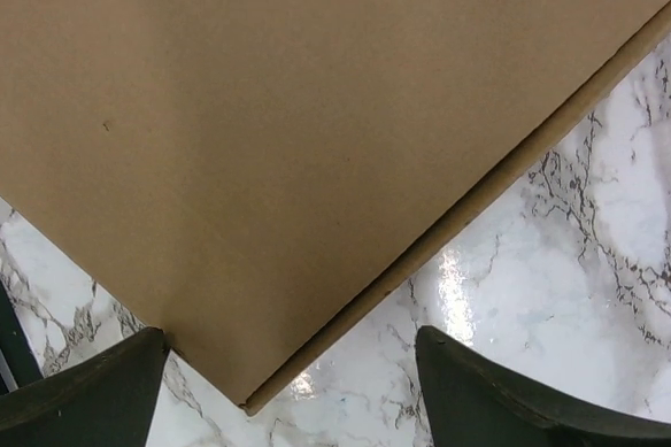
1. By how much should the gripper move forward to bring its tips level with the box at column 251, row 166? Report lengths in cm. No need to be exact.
Roughly 3 centimetres
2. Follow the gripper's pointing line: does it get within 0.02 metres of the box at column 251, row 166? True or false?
False
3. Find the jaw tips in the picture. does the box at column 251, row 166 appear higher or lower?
Higher
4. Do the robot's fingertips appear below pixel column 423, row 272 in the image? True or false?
True
